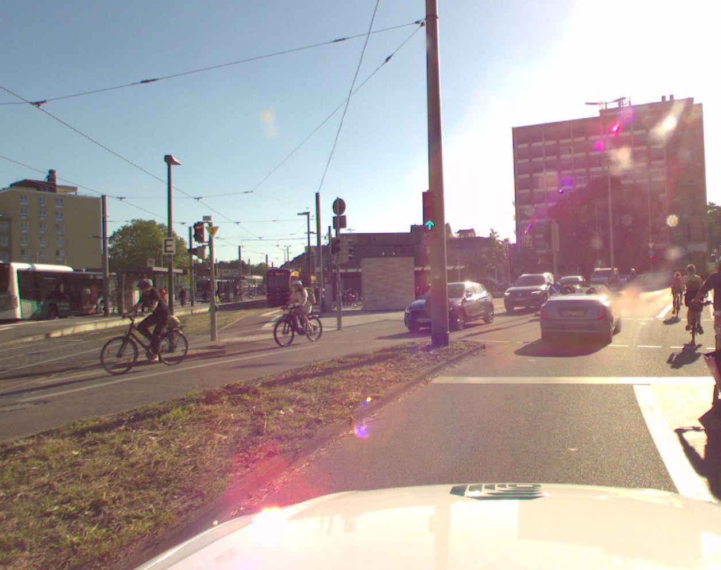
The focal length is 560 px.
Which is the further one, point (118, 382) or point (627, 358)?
point (118, 382)

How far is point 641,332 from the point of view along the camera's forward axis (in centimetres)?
1334

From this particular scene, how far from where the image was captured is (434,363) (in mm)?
9306

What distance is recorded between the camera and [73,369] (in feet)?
44.4

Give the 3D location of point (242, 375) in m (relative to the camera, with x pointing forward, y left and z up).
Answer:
(9.96, 1.80, -1.46)

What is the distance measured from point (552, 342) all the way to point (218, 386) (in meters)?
7.33

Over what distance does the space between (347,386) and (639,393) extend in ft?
12.4

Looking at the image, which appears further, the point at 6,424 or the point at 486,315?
the point at 486,315

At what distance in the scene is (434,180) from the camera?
11403 mm

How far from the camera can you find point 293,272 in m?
54.5

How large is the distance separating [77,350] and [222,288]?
4939 centimetres

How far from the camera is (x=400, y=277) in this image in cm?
2992

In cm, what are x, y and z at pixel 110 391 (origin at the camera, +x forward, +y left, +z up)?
(960, 360, -158)

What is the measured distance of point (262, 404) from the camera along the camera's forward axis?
657cm

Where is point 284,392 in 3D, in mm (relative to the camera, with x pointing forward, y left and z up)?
(7034, 806, -1253)

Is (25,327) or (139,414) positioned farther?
(25,327)

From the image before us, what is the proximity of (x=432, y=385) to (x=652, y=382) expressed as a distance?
3173mm

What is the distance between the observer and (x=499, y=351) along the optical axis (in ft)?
36.1

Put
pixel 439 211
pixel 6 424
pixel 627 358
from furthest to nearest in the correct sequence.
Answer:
1. pixel 439 211
2. pixel 627 358
3. pixel 6 424

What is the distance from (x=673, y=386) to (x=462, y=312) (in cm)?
980

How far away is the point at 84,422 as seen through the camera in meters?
6.63

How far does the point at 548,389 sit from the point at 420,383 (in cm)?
187

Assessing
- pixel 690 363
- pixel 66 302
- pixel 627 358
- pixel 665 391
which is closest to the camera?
pixel 665 391
